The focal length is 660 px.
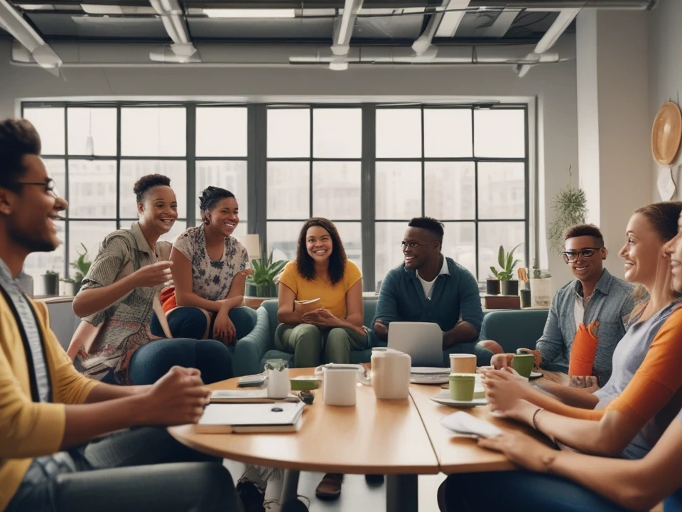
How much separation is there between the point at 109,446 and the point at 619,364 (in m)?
1.23

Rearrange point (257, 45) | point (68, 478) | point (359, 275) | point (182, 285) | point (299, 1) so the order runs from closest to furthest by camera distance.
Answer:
point (68, 478) → point (182, 285) → point (359, 275) → point (299, 1) → point (257, 45)

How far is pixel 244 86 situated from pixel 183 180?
125 cm

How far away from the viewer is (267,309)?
4.45m

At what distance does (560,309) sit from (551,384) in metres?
1.26

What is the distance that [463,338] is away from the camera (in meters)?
3.78

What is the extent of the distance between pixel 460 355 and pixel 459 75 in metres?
5.68

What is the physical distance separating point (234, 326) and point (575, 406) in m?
2.17

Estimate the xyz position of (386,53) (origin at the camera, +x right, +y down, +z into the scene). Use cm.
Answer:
(48, -210, 685)

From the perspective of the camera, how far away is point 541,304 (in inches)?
241

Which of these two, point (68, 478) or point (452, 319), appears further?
point (452, 319)

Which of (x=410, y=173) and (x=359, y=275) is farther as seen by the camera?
(x=410, y=173)

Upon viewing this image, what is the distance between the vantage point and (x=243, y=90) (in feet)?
23.5

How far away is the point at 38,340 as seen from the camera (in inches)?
52.4

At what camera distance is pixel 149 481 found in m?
1.22

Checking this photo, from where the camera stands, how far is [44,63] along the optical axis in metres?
5.91

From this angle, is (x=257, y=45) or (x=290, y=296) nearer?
(x=290, y=296)

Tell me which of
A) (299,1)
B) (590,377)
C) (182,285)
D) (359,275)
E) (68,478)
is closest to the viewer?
(68,478)

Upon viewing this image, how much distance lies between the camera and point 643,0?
527 cm

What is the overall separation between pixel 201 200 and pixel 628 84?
4.27 meters

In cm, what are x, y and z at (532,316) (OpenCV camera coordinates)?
(119, 38, 412)

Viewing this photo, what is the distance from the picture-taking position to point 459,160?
7.50 meters

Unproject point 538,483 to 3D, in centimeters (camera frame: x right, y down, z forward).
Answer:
(38, 43, 126)
